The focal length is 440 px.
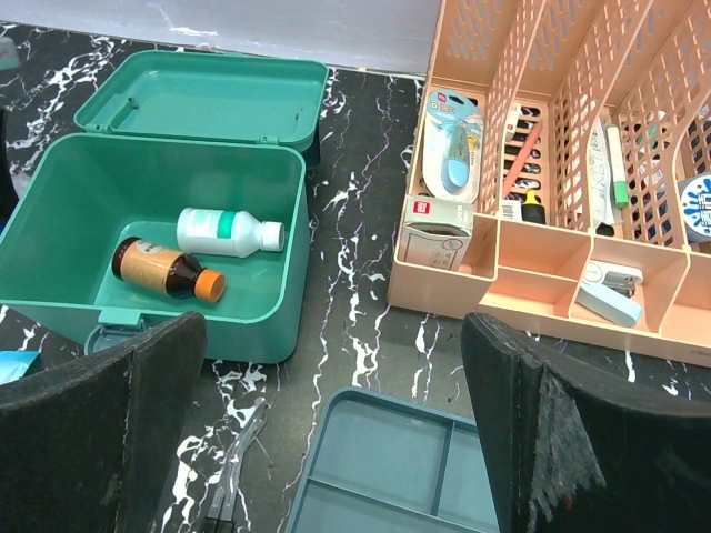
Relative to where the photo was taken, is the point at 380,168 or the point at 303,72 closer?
the point at 303,72

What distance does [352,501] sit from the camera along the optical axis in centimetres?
35.3

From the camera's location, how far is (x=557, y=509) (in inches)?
3.31

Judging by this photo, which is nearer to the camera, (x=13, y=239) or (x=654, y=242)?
(x=13, y=239)

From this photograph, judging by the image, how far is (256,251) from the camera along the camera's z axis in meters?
0.452

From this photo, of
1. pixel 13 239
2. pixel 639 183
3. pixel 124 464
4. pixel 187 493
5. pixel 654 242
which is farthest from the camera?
pixel 639 183

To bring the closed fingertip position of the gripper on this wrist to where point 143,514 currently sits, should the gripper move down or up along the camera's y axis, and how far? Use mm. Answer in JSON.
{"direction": "down", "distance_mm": 41}

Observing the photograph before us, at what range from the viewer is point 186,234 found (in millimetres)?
416

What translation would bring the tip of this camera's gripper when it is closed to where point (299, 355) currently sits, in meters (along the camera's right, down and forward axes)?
(-0.045, 0.063, 0.259)

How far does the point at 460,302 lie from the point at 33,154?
0.518 meters

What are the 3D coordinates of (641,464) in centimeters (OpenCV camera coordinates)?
(4.0, 2.7, 6.0)

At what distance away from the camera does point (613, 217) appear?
478 mm

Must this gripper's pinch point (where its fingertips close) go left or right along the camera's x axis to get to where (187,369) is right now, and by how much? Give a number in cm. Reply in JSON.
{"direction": "left", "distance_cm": 4.2}

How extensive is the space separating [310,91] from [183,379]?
38.6 centimetres

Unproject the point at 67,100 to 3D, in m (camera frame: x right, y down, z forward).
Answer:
(-0.371, -0.218, 0.554)

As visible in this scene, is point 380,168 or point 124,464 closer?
point 124,464

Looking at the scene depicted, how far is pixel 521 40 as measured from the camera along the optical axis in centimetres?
41.8

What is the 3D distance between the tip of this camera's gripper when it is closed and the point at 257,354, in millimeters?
237

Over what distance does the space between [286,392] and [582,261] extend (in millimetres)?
285

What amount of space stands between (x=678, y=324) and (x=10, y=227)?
0.591 metres

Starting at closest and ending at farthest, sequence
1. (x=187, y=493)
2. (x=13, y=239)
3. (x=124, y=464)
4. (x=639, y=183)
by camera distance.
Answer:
(x=124, y=464) < (x=13, y=239) < (x=187, y=493) < (x=639, y=183)

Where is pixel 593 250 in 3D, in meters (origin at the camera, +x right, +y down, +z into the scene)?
(0.212, -0.018, 0.388)

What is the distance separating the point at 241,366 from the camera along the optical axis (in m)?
0.402

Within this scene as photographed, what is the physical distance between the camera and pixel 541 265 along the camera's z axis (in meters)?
0.416

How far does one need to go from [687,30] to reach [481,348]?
493 mm

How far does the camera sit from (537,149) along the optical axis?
1.722ft

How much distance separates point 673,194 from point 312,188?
0.357 meters
